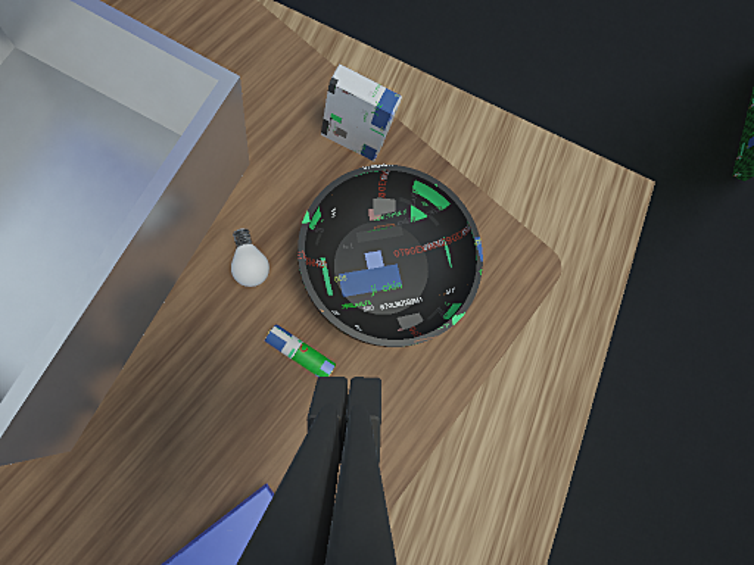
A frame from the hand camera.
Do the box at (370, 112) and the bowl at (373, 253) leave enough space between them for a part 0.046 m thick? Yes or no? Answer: no
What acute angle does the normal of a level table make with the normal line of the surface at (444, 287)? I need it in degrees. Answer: 46
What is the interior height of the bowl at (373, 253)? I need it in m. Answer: 0.041
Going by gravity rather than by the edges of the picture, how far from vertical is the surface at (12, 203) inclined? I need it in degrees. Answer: 90
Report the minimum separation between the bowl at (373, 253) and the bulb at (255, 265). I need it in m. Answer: 0.025
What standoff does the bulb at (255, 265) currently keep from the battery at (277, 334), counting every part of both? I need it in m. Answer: 0.030
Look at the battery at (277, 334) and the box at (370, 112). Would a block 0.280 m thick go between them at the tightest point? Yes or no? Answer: no
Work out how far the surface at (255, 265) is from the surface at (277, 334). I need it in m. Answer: 0.049
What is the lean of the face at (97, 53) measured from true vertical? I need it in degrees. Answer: 0
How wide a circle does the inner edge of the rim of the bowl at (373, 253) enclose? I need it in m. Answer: 0.116
